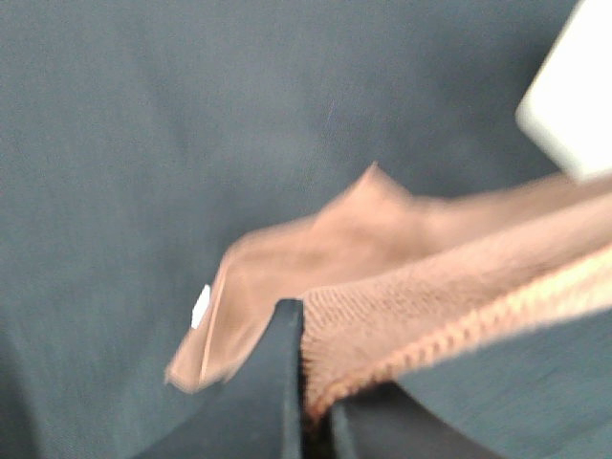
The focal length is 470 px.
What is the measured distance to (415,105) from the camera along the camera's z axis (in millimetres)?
578

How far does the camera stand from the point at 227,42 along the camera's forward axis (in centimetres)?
60.4

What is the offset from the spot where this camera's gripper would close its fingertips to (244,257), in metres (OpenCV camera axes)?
(-0.062, 0.019, 0.367)

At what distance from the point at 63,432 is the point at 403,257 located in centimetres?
35.1

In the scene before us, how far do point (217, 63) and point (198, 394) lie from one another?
0.383 m

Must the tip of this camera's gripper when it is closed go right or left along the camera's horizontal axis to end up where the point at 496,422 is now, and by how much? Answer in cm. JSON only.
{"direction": "right", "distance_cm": 17.4}

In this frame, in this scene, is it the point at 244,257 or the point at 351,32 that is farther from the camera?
the point at 351,32

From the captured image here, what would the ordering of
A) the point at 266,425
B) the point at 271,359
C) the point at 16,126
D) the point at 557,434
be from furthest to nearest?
the point at 16,126 → the point at 557,434 → the point at 271,359 → the point at 266,425

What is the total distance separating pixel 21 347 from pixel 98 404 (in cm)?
9.3

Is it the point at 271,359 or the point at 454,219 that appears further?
the point at 454,219

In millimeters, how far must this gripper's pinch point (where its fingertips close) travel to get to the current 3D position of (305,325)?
20

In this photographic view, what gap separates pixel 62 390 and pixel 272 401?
0.439 m

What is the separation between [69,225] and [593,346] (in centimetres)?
54.0

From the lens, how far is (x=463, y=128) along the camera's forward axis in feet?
1.861

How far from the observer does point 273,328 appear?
0.099 meters

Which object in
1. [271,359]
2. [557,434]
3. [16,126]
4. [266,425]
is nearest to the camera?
[266,425]

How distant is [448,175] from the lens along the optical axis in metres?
0.539

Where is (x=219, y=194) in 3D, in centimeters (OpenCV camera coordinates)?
(-9.3, -1.5, 51.7)

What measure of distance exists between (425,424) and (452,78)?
590 millimetres

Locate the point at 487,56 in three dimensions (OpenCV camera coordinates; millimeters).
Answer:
(237, -196, 616)

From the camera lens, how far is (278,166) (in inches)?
21.01

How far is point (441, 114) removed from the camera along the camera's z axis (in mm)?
574

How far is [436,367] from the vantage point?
450 mm

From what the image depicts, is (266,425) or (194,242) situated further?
(194,242)

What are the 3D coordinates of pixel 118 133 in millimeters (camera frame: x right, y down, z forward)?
(-212, -86, 540)

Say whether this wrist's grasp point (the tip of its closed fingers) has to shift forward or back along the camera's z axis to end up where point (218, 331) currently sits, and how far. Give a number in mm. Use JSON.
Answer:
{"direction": "forward", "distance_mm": 332}

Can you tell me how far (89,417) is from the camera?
423 mm
